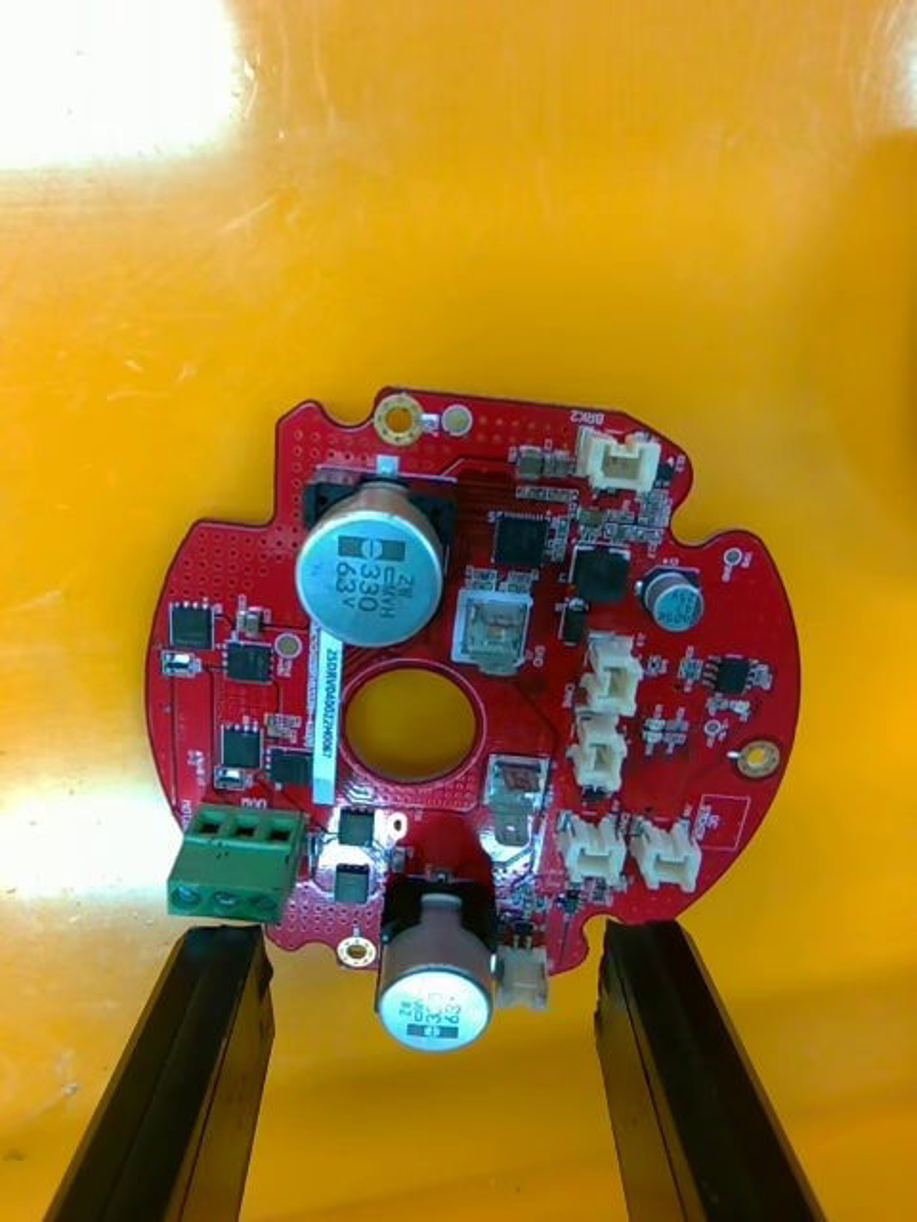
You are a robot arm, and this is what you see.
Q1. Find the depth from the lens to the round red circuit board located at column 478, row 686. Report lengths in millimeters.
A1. ~104 mm.

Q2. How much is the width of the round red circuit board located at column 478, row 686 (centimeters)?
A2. ~9.0 cm.

